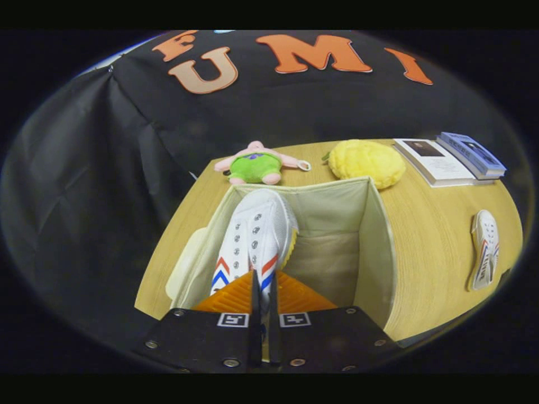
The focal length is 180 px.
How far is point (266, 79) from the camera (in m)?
0.498
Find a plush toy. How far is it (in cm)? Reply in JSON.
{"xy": [256, 163], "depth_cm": 43.4}
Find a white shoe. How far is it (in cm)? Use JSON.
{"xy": [261, 234], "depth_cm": 14.8}
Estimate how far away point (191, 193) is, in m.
0.574
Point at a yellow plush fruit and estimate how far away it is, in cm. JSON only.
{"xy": [361, 157], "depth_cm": 31.9}
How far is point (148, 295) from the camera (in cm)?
30.0
